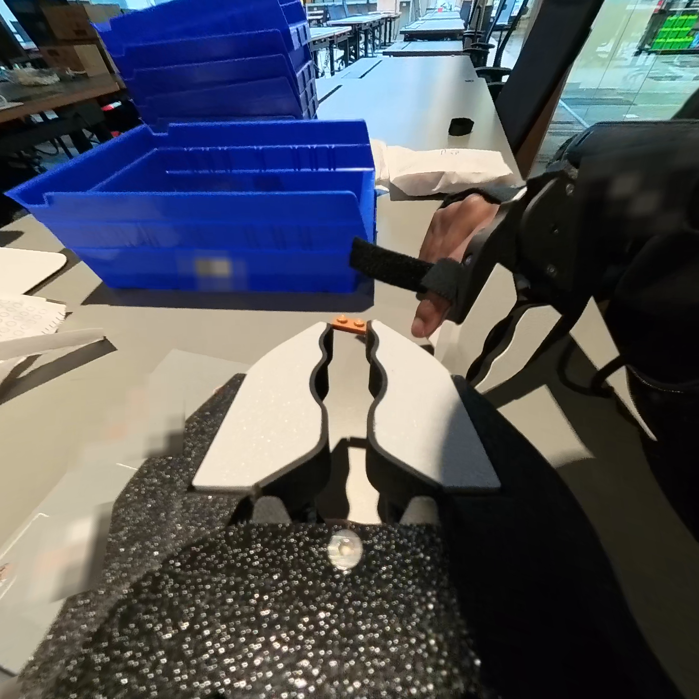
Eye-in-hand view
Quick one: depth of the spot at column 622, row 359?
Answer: 233 mm
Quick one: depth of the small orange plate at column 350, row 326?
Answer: 137 mm
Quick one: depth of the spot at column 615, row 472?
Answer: 179 mm
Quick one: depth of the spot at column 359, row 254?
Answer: 197 mm
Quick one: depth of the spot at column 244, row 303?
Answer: 293 mm
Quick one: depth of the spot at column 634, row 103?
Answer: 3329 mm
